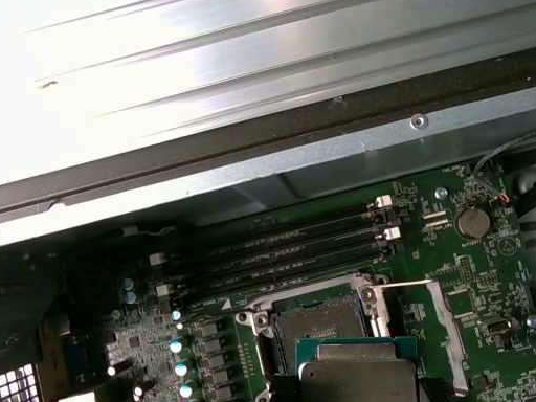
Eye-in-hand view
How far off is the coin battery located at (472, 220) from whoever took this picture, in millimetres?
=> 266 mm
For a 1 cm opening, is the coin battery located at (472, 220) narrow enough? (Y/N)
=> N
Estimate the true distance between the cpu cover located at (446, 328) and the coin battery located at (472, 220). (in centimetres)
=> 7 cm
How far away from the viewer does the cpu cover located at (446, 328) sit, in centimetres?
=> 27 cm
